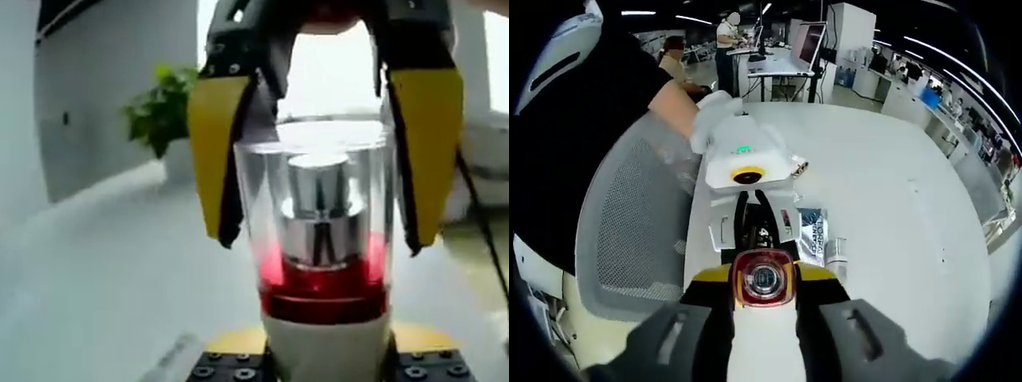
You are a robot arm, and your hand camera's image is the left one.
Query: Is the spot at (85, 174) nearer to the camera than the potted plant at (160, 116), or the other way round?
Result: The potted plant at (160, 116).
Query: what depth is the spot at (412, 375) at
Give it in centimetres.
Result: 5.7 centimetres.
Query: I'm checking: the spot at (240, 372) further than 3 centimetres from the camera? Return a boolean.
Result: True
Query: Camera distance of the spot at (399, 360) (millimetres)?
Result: 67 millimetres.
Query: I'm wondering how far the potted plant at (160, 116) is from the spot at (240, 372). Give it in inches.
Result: 31.9 inches.
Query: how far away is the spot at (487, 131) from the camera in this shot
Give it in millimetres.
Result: 1508 millimetres.
